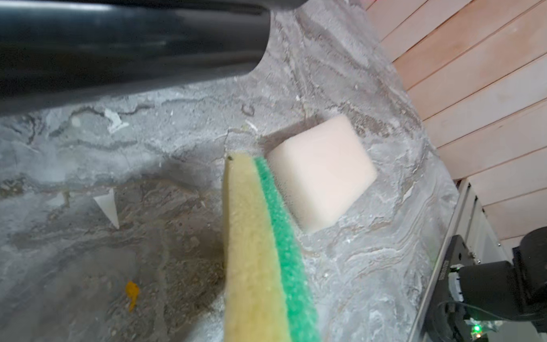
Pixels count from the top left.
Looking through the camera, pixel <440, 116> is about 22.8 in away.
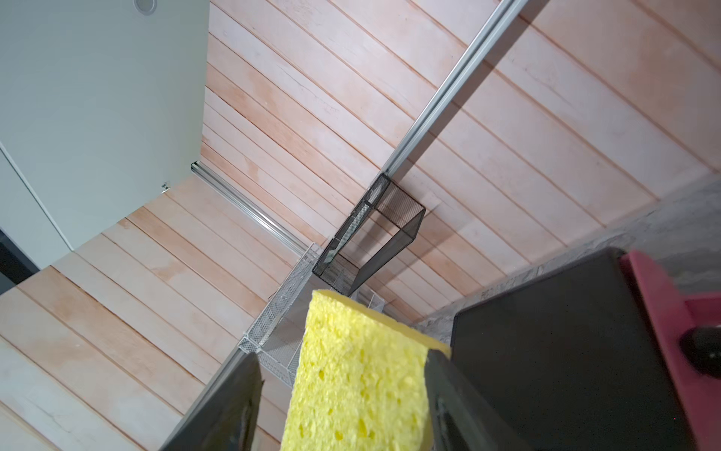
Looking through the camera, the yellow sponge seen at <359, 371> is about 4.5 in away.
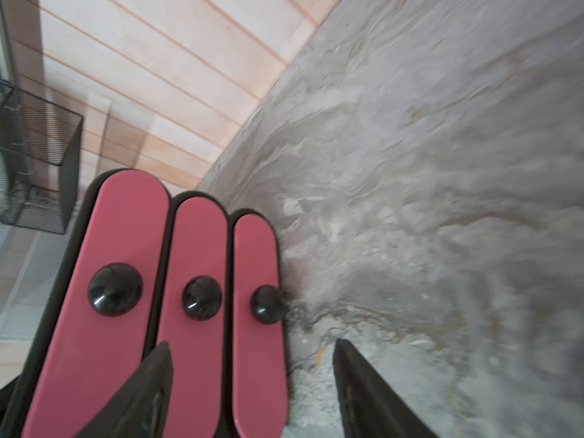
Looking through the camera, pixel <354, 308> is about 7.6 in away.
